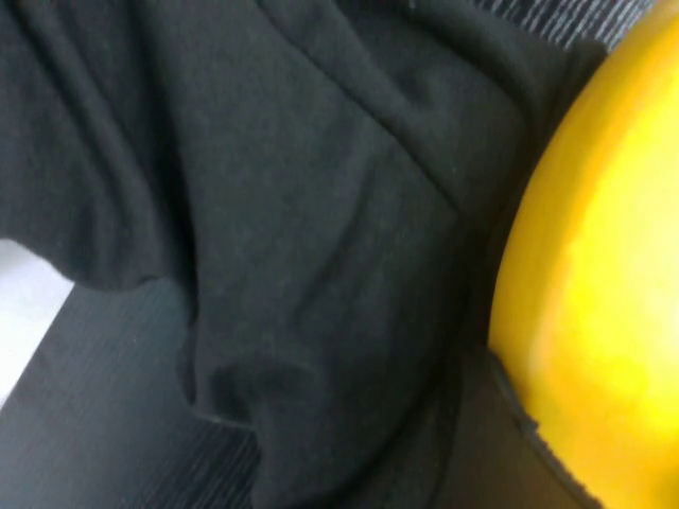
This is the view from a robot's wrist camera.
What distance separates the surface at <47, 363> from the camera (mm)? 376 millimetres
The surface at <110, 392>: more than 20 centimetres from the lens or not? Yes
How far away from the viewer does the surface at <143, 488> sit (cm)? 35.7 centimetres
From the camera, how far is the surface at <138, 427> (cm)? 35.9 centimetres
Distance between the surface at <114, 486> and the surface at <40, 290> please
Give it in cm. 11.9 centimetres
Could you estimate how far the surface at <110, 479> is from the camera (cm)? 36.3 centimetres
